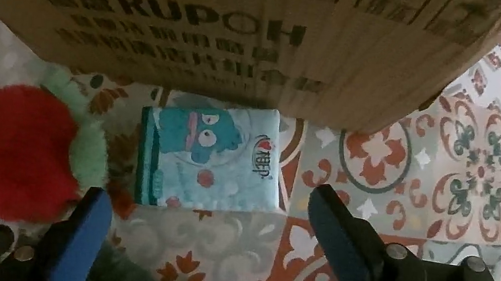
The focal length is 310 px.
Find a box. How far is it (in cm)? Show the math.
Position in the image: (199, 159)
Endpoints: (138, 158), (278, 160)
Apparent size = √((278 - 138)² + (160 - 158)²) = 140 px
Actual size ≈ 6.9 cm
Distance from the camera = focal length × actual size / apparent size = 310 × 6.9 / 140 = 15.3 cm
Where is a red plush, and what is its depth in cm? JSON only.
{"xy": [17, 170], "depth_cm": 12.0}
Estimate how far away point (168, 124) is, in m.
0.153
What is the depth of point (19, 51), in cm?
21.7
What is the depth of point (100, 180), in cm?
13.9
